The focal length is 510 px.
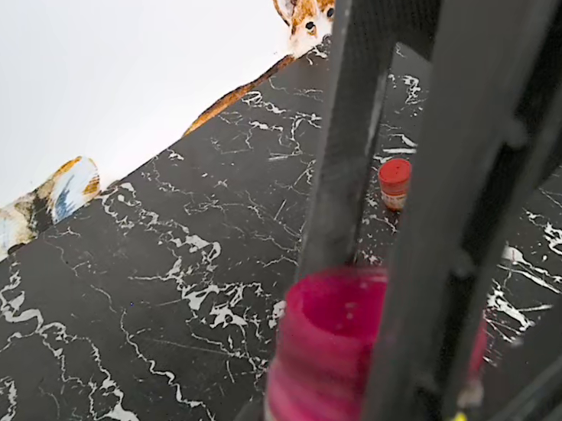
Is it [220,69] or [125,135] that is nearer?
[125,135]

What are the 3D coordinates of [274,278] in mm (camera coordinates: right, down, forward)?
(-1, 54, 476)

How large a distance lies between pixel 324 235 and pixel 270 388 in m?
0.024

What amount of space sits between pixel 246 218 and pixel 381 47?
457mm

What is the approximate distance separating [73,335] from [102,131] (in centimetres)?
26.3

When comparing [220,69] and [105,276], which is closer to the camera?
[105,276]

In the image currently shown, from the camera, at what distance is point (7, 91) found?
0.605 metres

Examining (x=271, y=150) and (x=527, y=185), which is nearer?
(x=527, y=185)

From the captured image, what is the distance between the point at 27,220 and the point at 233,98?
29.5 centimetres

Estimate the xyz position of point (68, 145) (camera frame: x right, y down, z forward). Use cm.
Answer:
(-24.5, -7.8, 66.3)

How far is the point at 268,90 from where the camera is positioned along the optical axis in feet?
2.380

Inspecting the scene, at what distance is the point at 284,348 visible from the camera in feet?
0.264

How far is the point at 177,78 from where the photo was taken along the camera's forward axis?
0.710 m

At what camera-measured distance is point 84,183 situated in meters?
0.691

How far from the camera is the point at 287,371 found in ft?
0.260

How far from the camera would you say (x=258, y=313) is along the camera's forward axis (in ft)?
1.493

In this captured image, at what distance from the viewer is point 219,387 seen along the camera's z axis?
0.421 m
